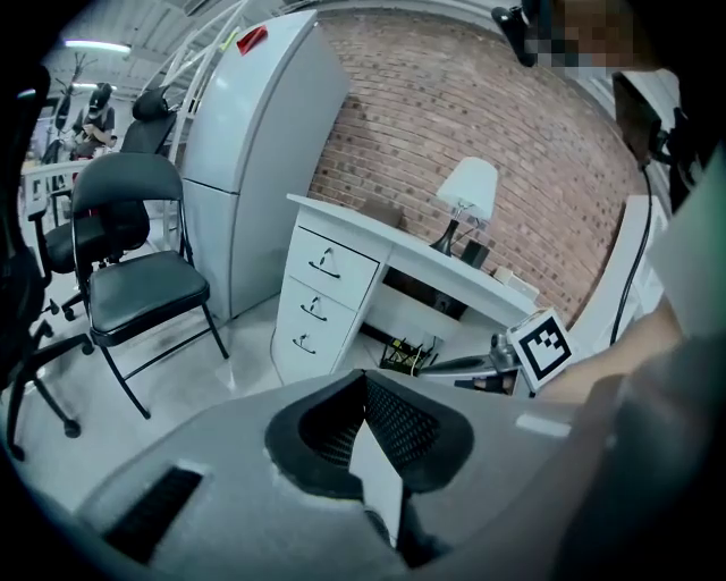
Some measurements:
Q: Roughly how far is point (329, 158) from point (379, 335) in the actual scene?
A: Roughly 47.5 inches.
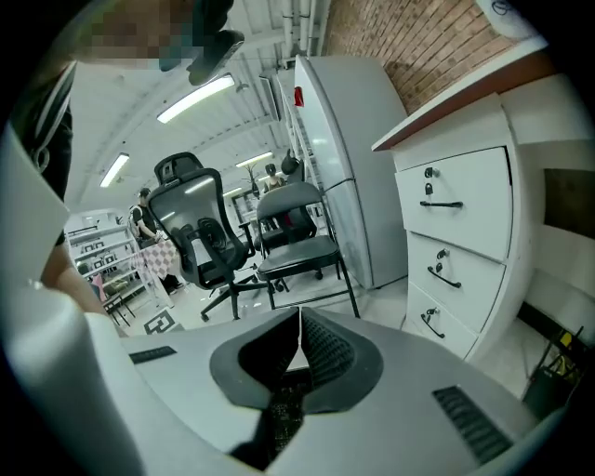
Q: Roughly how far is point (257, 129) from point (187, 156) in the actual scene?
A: Roughly 116.4 inches.
